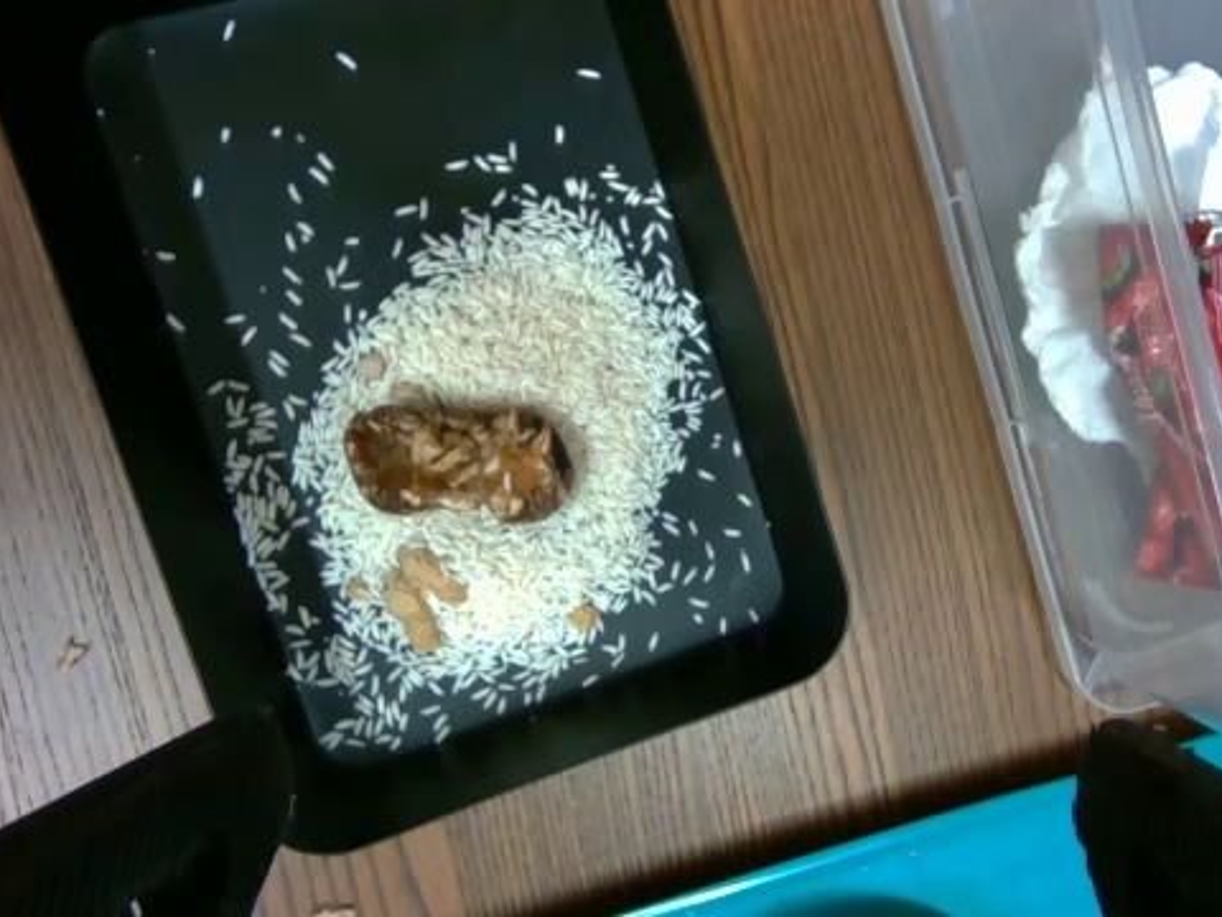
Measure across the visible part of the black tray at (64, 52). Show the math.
True size ≈ 19.0 cm
Edge pixels: (117, 439), (731, 219)
Size in pixels = sqrt((731 - 117)^2 + (439 - 219)^2) = 652 px
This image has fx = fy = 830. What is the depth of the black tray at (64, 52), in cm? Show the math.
Depth = focal length * true size / size in pixels = 830 * 19.0 / 652 = 24.2 cm
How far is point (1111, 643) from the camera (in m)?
0.313
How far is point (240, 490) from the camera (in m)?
0.264
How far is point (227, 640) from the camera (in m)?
0.243
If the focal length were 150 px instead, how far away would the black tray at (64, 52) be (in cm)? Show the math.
Depth = focal length * true size / size in pixels = 150 * 19.0 / 652 = 4.4 cm
